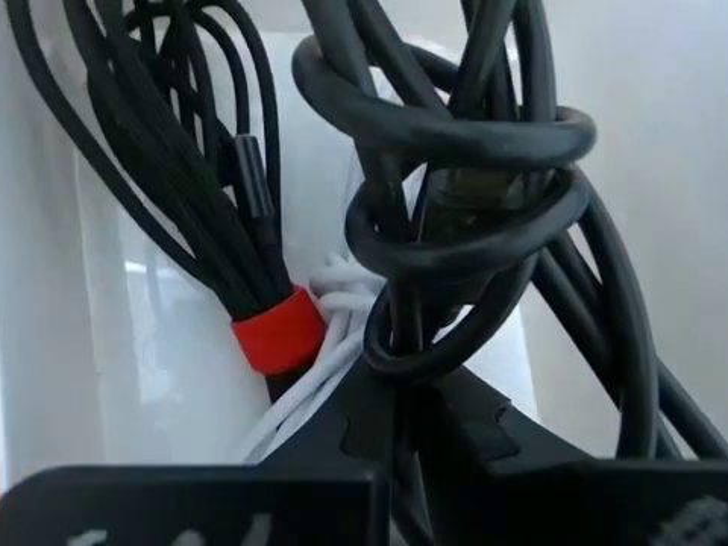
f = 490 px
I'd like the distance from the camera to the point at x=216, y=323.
~129 mm
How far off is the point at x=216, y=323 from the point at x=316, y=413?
~66 mm
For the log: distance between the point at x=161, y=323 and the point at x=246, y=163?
~47 mm
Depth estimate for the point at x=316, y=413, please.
~71 mm
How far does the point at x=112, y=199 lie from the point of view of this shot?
~126 mm
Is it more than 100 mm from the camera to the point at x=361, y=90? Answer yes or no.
no
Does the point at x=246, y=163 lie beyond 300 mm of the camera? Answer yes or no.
no
